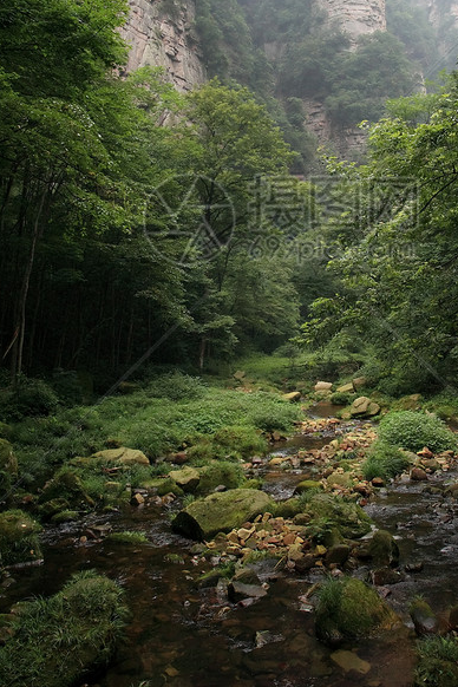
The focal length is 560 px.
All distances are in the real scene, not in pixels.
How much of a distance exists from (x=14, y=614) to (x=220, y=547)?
2955mm

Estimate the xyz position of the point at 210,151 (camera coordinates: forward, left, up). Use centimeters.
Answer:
(2540, 87, 933)

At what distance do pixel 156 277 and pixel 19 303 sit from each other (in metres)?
5.71

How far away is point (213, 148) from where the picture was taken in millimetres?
25514

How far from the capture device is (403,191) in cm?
854

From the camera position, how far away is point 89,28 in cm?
957

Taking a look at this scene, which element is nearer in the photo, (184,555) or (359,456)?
(184,555)

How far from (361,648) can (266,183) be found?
22328 mm

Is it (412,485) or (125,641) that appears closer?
(125,641)

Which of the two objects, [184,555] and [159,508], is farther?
[159,508]

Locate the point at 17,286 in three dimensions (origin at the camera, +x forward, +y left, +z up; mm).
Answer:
(18920, 6818, 2169)

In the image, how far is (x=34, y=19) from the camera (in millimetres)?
8920

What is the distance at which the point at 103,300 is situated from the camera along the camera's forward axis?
75.8 ft

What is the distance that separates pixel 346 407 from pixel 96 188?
35.8ft

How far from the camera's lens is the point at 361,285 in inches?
333

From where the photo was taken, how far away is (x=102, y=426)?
15946mm

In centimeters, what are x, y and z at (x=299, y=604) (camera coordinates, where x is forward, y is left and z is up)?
(719, -86, -283)

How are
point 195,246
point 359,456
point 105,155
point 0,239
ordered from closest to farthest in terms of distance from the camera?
point 105,155 < point 359,456 < point 0,239 < point 195,246

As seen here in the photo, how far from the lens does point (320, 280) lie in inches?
1238

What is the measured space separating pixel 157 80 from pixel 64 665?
92.2 feet

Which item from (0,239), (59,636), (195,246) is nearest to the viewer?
(59,636)

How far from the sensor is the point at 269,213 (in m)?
26.1

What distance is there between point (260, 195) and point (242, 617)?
21429 mm
